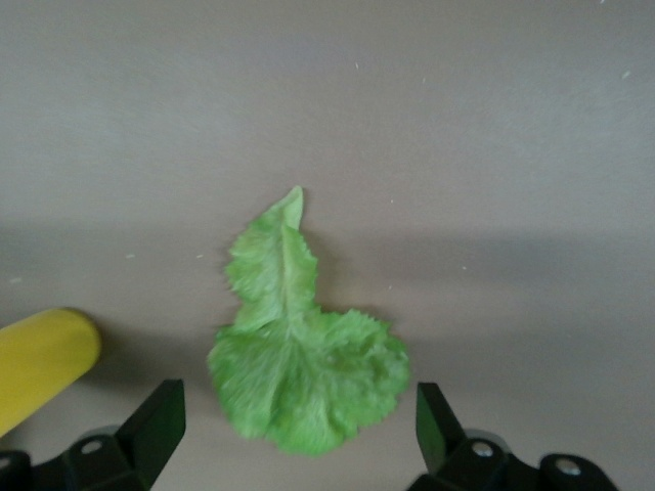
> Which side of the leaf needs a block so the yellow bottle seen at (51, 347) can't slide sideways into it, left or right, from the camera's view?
left
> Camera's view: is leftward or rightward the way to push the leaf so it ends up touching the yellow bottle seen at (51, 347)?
leftward
